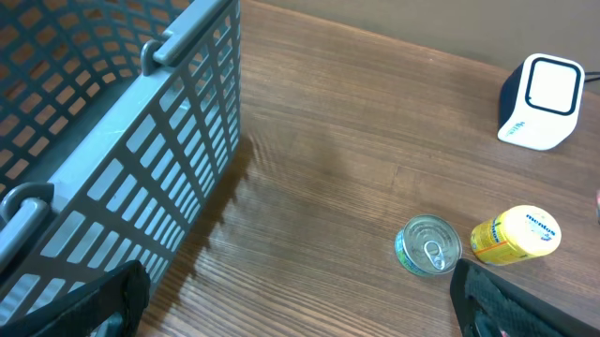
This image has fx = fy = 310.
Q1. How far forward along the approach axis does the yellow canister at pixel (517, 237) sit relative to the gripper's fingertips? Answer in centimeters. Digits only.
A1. 19.5

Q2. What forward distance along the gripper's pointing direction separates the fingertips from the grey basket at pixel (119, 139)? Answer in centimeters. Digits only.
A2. 7.4

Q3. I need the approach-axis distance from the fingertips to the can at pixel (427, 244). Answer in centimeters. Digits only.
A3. 23.0

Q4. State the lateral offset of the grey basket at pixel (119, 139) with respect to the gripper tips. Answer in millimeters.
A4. left: 91

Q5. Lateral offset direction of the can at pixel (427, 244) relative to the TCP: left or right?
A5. right

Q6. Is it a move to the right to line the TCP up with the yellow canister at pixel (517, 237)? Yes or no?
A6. Yes

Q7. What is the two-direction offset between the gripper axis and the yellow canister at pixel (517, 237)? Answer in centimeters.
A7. right: 24.0, down: 14.1

